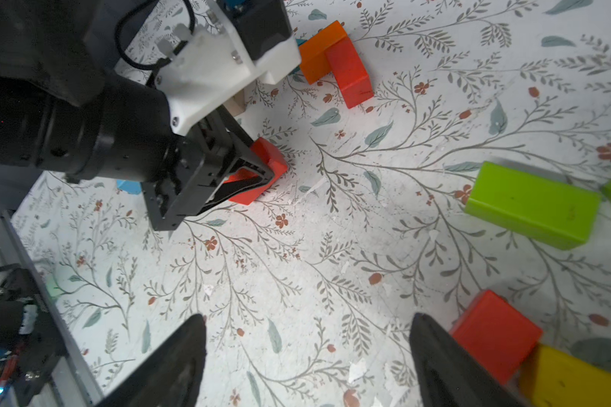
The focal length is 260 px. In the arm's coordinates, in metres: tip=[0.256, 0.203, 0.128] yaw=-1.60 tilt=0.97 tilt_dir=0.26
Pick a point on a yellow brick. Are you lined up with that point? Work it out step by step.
Yellow brick: pixel (591, 387)
Where the gripper would land if lowered vertically: (372, 324)
Error right in the image ≈ 0.108 m
Error up in the image ≈ -0.023 m
Image right, in the arm's axes = (cos(yaw), sin(yaw)) = (cos(-1.60), sin(-1.60)) = (-0.029, -1.000)
Image up, in the arm's axes = (-sin(yaw), cos(yaw)) = (1.000, -0.029)
Move = error right * image right + error up * image up = 0.108 * (-0.029, -1.000) + (-0.023) * (1.000, -0.029) = (-0.026, -0.107) m
New position = tip + move = (0.256, 0.203) + (-0.026, -0.107) = (0.230, 0.096) m
Length of the move = sqrt((-0.026)^2 + (-0.107)^2) = 0.110 m
Lined up (within 0.02 m)? 0.110 >= 0.02, so no
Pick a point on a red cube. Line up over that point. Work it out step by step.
Red cube: pixel (497, 332)
Where the gripper would land if lowered vertically: (372, 324)
Error right in the image ≈ 0.074 m
Error up in the image ≈ -0.003 m
Image right, in the arm's axes = (cos(yaw), sin(yaw)) = (cos(-1.60), sin(-1.60)) = (-0.029, -1.000)
Image up, in the arm's axes = (-sin(yaw), cos(yaw)) = (1.000, -0.029)
Move = error right * image right + error up * image up = 0.074 * (-0.029, -1.000) + (-0.003) * (1.000, -0.029) = (-0.005, -0.074) m
New position = tip + move = (0.256, 0.203) + (-0.005, -0.074) = (0.251, 0.129) m
Length of the move = sqrt((-0.005)^2 + (-0.074)^2) = 0.074 m
Already lined up (within 0.02 m)? 0.074 >= 0.02, so no
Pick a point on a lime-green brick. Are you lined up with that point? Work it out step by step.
Lime-green brick: pixel (532, 205)
Where the gripper would land if lowered vertically: (372, 324)
Error right in the image ≈ 0.108 m
Error up in the image ≈ 0.062 m
Image right, in the arm's axes = (cos(yaw), sin(yaw)) = (cos(-1.60), sin(-1.60)) = (-0.029, -1.000)
Image up, in the arm's axes = (-sin(yaw), cos(yaw)) = (1.000, -0.029)
Move = error right * image right + error up * image up = 0.108 * (-0.029, -1.000) + 0.062 * (1.000, -0.029) = (0.059, -0.110) m
New position = tip + move = (0.256, 0.203) + (0.059, -0.110) = (0.315, 0.093) m
Length of the move = sqrt(0.059^2 + (-0.110)^2) = 0.125 m
Lined up (within 0.02 m)? 0.125 >= 0.02, so no
